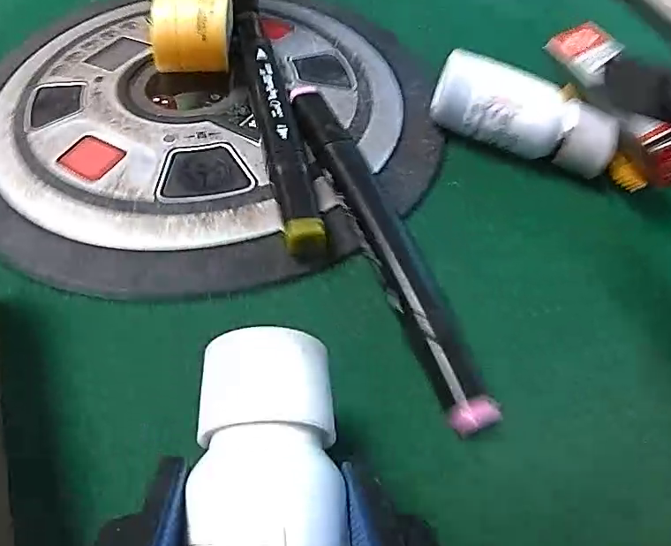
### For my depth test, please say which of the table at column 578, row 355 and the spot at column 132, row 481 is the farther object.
The table at column 578, row 355

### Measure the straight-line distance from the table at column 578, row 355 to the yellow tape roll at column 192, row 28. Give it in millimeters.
209 mm

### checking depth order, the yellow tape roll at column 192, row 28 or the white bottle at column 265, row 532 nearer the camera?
The white bottle

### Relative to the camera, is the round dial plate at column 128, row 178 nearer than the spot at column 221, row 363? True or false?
False

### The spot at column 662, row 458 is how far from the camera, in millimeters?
171 mm

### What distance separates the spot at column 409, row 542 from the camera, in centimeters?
8 cm

